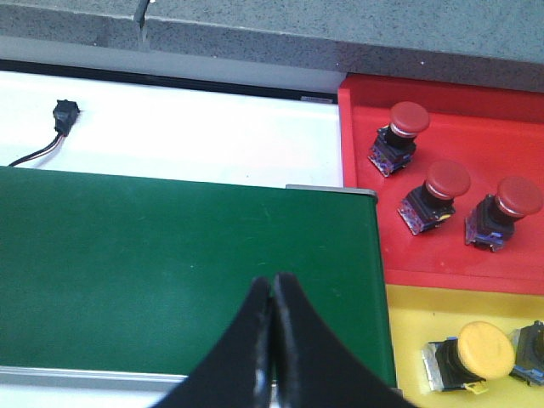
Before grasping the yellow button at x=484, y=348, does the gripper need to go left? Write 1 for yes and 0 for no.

0

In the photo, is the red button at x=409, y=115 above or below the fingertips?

The red button at x=409, y=115 appears above the fingertips in the photo.

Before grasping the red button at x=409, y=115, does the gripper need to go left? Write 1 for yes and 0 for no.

0

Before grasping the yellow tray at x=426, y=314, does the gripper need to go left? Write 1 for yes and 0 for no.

0

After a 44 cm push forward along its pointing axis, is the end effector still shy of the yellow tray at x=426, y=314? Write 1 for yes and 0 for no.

0

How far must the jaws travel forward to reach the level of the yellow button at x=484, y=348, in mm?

The yellow button at x=484, y=348 lies ahead of the gripper tips, along the gripper axis, by 132 mm.

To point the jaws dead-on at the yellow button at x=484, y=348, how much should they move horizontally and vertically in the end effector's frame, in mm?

The alignment correction needed for the yellow button at x=484, y=348 in the gripper frame is 140 mm right and 125 mm down.

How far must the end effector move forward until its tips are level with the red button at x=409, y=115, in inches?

Measured along the approach axis, the fingertips are short of the red button at x=409, y=115 by 11.8 in.

